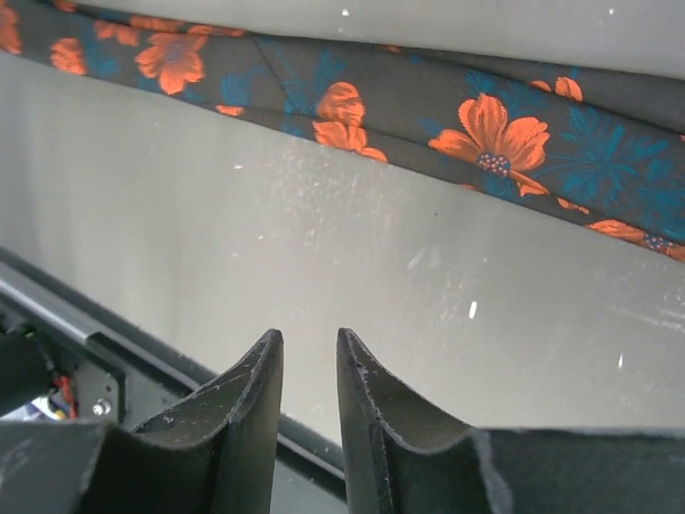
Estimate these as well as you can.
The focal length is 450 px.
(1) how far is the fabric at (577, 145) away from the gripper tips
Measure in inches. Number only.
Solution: 4.5
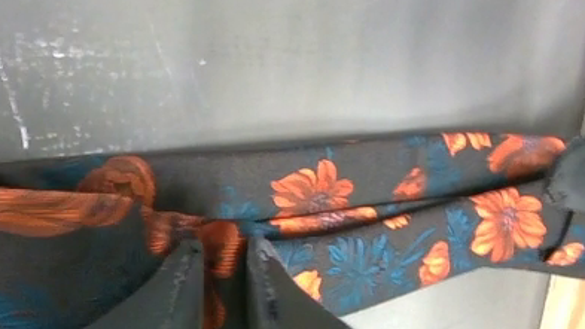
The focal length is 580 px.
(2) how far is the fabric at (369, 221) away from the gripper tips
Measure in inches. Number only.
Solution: 3.3
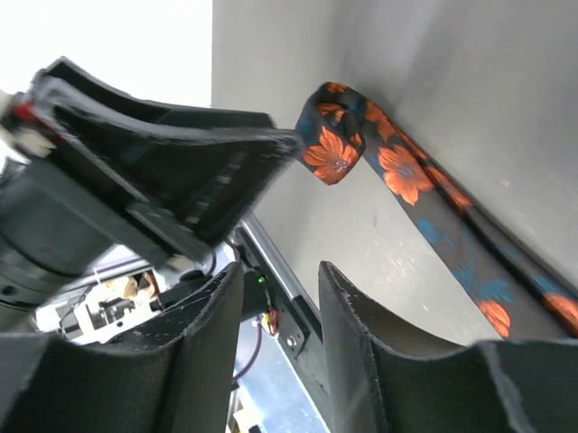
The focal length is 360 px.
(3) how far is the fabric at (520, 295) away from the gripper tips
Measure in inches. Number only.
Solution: 5.0
